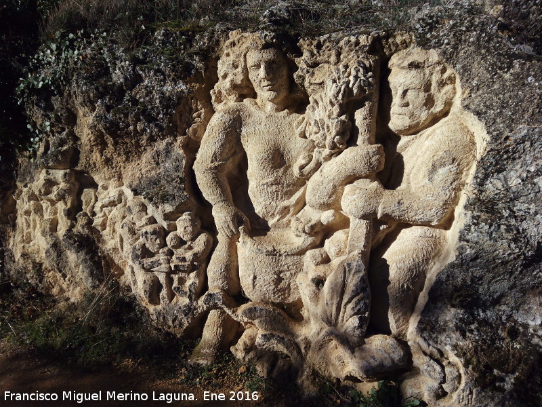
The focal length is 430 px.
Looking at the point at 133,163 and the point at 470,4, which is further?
the point at 133,163

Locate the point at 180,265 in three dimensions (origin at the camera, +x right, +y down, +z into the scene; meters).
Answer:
(-0.86, 0.59, 4.12)

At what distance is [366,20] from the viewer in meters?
4.02

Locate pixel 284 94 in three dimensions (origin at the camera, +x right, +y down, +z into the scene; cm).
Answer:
(12, -97, 388)

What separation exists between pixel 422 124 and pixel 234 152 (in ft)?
5.43

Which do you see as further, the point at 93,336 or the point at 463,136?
the point at 93,336

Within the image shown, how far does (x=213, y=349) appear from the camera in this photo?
405 cm

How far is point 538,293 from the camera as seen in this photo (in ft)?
10.4

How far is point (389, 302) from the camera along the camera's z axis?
345 centimetres

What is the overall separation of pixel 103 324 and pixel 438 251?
3.32m

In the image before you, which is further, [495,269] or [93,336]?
[93,336]

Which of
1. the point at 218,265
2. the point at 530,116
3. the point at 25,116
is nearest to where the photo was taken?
the point at 530,116

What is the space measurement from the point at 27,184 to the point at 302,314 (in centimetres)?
346

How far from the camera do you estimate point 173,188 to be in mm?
4184

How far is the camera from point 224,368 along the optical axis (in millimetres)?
4051

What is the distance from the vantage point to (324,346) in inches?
142

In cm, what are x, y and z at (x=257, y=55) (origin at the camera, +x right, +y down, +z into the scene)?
(-11, -127, 374)

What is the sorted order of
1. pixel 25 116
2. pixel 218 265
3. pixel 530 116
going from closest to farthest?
1. pixel 530 116
2. pixel 218 265
3. pixel 25 116

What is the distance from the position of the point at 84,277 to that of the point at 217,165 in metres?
2.01

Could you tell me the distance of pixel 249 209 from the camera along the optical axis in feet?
13.5

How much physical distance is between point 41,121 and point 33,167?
0.58m

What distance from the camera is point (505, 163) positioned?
10.3 feet

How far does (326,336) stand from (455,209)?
1442 millimetres
